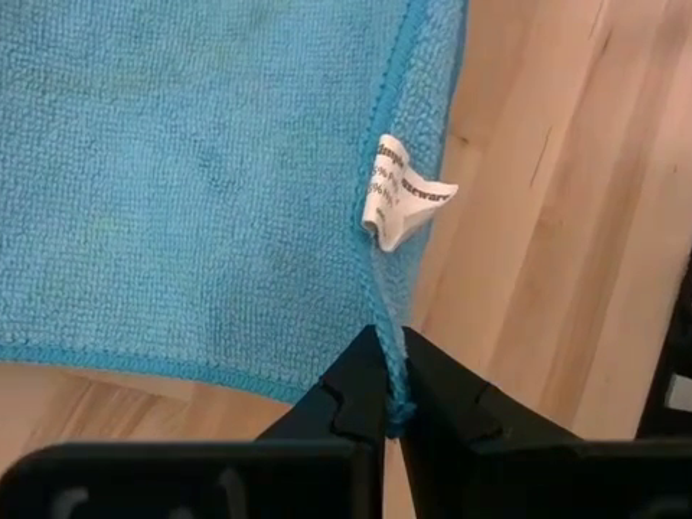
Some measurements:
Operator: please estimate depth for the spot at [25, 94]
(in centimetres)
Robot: 13.5 cm
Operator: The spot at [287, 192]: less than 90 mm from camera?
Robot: No
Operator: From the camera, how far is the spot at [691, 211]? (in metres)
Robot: 0.299 m
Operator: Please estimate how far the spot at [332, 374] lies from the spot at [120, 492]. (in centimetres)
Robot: 4.6 cm
